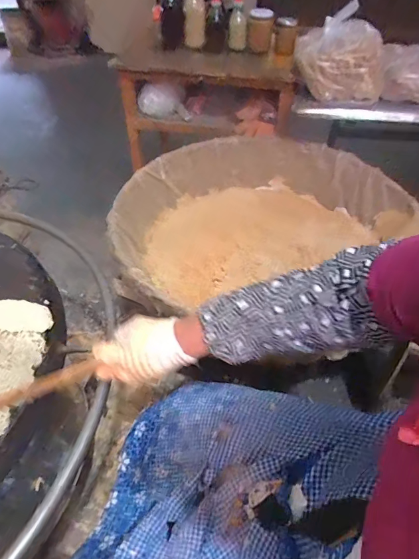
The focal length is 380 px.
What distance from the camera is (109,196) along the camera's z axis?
200.7cm

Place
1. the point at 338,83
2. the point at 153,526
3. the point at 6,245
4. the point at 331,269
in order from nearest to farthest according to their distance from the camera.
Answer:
the point at 331,269, the point at 153,526, the point at 6,245, the point at 338,83

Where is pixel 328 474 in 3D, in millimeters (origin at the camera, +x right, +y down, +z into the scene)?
(139, 229, 457)

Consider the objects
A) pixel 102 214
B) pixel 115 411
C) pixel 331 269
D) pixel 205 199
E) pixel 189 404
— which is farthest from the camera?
pixel 102 214

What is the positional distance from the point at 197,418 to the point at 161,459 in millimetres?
100

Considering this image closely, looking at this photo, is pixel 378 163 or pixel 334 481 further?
pixel 378 163

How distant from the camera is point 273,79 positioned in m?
1.017

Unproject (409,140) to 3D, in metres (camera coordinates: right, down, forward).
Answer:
(0.596, -0.416, 1.148)

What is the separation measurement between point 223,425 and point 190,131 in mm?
1064

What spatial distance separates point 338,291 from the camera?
1.371ft

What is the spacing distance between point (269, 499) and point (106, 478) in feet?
1.956

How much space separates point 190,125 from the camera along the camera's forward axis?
1.293 m

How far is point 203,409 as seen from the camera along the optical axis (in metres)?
0.610

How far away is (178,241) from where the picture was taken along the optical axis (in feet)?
3.568

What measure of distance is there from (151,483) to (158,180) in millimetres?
796

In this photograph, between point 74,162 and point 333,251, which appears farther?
point 74,162

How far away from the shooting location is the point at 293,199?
1164mm

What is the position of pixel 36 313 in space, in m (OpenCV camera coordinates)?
(-0.270, 0.053, 0.596)

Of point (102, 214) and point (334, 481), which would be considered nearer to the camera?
point (334, 481)

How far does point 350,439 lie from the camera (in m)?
0.475

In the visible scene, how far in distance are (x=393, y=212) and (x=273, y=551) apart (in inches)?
31.04

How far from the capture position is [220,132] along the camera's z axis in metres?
1.312

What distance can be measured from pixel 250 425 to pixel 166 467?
0.167 meters
